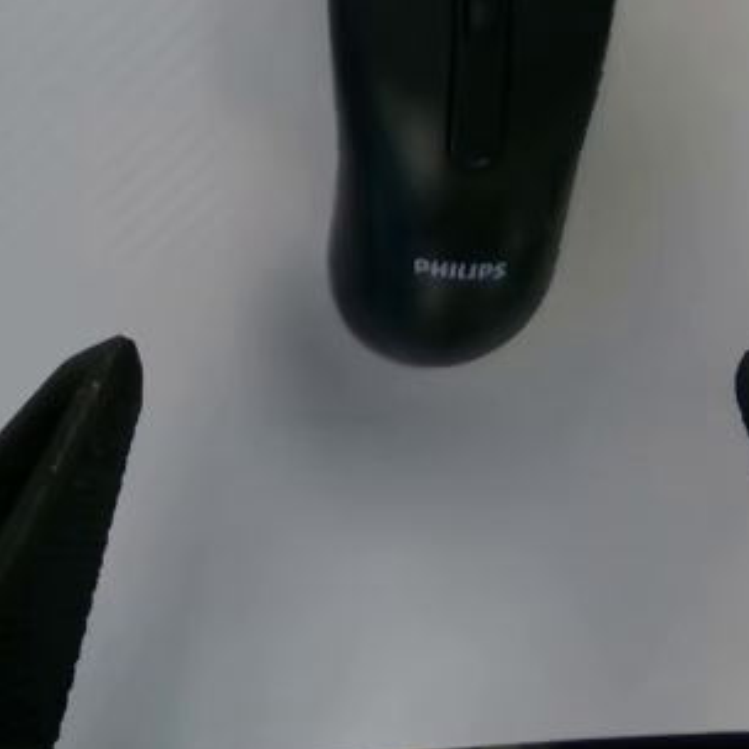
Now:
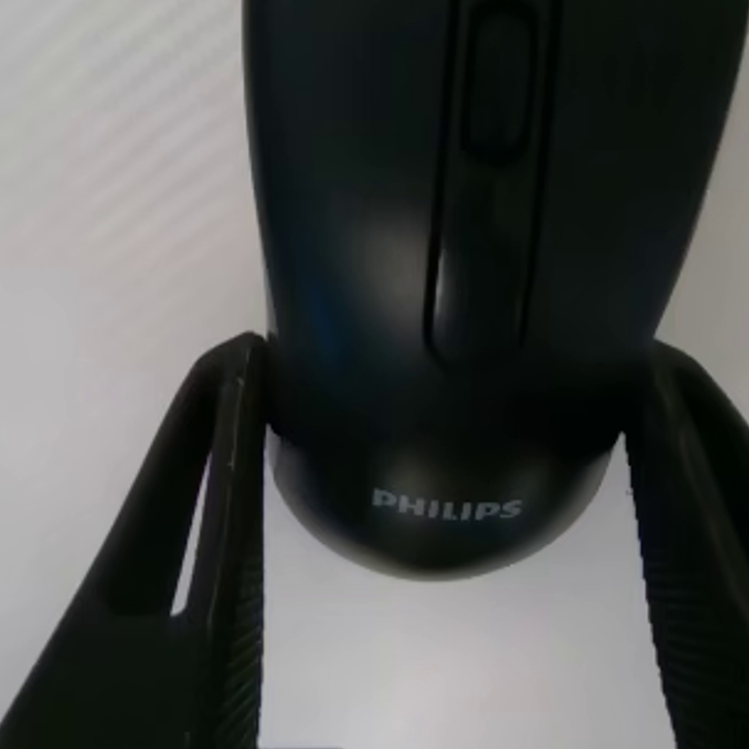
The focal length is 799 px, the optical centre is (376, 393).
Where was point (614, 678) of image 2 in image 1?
[636, 578]
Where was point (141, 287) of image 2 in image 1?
[209, 253]
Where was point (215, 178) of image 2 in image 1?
[266, 155]
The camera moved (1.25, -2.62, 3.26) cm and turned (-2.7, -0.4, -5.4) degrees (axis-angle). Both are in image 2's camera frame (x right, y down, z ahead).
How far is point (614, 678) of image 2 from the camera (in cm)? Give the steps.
In image 1: (636, 578)
Lens distortion: small
Without the rotation = (636, 578) rotated by (2.7, 0.4, 5.4) degrees = (623, 563)
Parallax in y = 563 - 678 = -115 px
Pixels from centre = 563 - 393 = 170 px
Depth = (focal length × move down - pixels from centre × move ahead) / parallax = (799 × (-2.62) - 170 × 3.26) / (-115) = (-2093.38 - 554.2) / (-115) = -2647.58 / (-115) = 23.0 cm
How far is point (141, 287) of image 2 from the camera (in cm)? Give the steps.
In image 1: (209, 253)
Lens distortion: small
Without the rotation = (209, 253) rotated by (2.7, 0.4, 5.4) degrees = (229, 199)
Parallax in x = 229 - 141 = 88 px
Pixels from centre = 229 - 376 = -147 px
Depth = (focal length × move right - pixels from centre × move ahead) / parallax = (799 × 1.25 - (-147) × 3.26) / 88 = (998.75 - (-479.22)) / 88 = 1477.97 / 88 = 16.8 cm
